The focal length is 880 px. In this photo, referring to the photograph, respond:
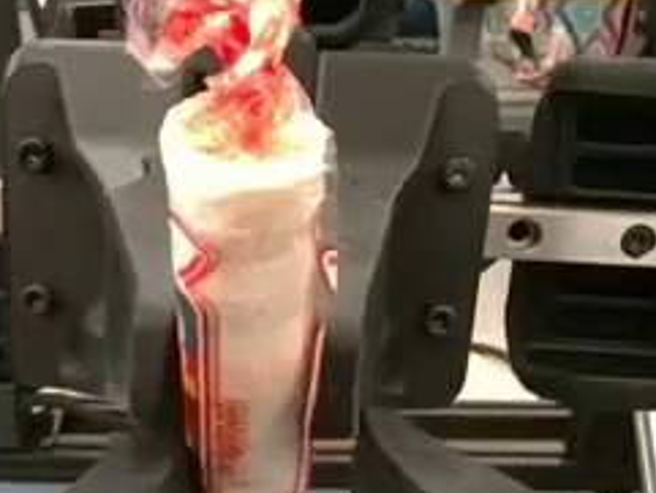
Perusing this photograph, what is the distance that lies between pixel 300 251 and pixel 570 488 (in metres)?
0.516

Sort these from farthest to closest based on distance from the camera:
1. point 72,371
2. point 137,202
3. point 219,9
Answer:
1. point 72,371
2. point 137,202
3. point 219,9

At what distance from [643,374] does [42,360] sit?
106 mm

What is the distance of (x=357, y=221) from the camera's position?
109 mm

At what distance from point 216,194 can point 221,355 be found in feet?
0.056

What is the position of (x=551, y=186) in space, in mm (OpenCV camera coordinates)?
(39, -10, 166)

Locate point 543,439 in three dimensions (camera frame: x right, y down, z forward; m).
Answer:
(0.133, 0.122, 0.573)

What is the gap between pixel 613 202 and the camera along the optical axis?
0.548ft

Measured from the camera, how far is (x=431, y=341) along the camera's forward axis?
147 mm

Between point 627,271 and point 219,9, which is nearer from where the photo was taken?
point 219,9

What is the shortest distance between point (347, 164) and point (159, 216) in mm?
33

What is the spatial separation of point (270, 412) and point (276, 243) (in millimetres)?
21

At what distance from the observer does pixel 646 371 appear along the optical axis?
0.166m

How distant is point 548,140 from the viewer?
165 mm

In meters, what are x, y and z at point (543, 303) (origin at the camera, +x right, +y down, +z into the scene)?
(0.039, 0.011, 0.173)

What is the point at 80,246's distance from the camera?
138 millimetres

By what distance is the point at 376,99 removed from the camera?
0.135 metres

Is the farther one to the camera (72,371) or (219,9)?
(72,371)

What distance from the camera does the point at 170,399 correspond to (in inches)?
3.41

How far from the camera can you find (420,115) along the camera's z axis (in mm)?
135

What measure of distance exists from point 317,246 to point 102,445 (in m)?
0.478

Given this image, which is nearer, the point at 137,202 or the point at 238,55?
the point at 238,55

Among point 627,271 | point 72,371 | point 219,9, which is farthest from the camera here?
point 627,271
